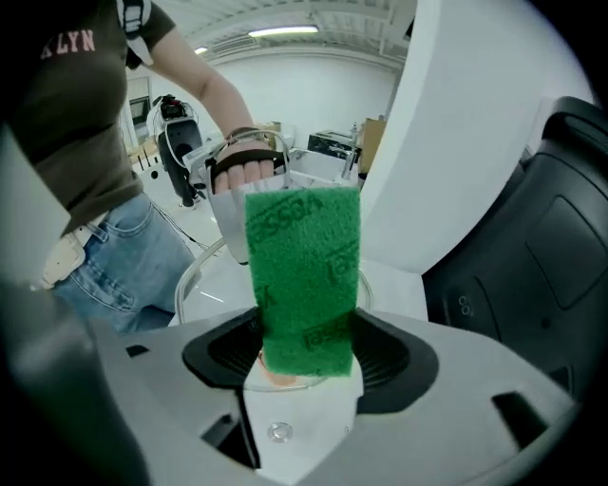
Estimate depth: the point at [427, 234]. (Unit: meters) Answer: Approximately 0.260 m.
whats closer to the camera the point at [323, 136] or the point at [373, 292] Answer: The point at [373, 292] is in front.
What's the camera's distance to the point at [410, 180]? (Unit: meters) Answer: Somewhere near 0.209 m.
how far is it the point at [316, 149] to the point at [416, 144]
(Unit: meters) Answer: About 1.242 m.
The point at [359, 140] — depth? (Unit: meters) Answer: The point at [359, 140] sits about 1.139 m away.
